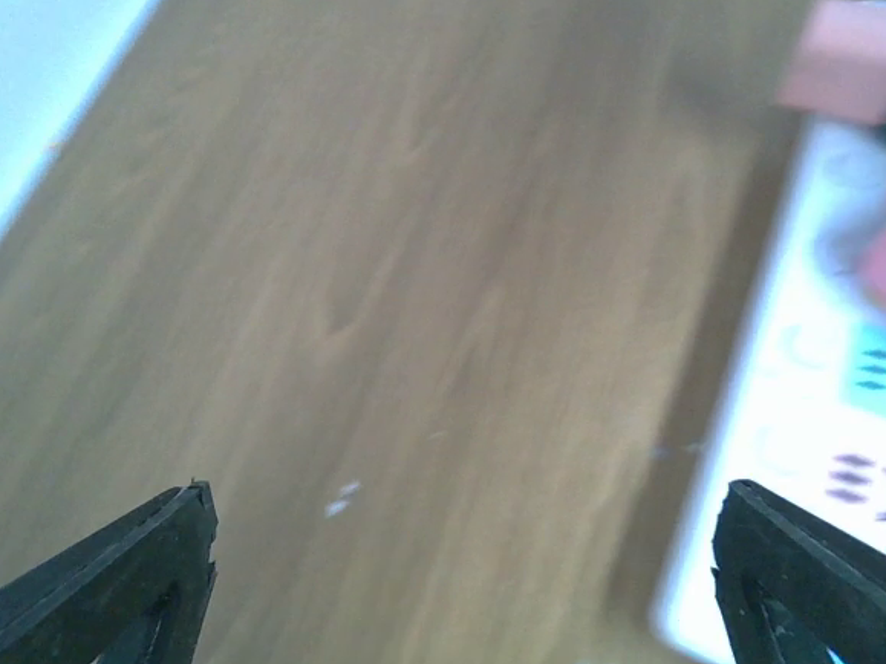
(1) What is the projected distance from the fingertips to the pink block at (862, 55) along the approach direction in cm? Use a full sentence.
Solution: In the pointing direction, the distance still to close between the jaws and the pink block at (862, 55) is 17cm.
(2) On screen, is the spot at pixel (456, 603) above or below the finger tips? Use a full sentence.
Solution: In the photo, the spot at pixel (456, 603) is below the finger tips.
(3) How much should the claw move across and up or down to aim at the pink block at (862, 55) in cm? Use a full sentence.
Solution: To center the pink block at (862, 55) on the tool axis, the gripper moves 15cm right and 6cm up.
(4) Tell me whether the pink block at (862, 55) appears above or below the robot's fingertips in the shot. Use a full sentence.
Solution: The pink block at (862, 55) appears above the robot's fingertips in the shot.
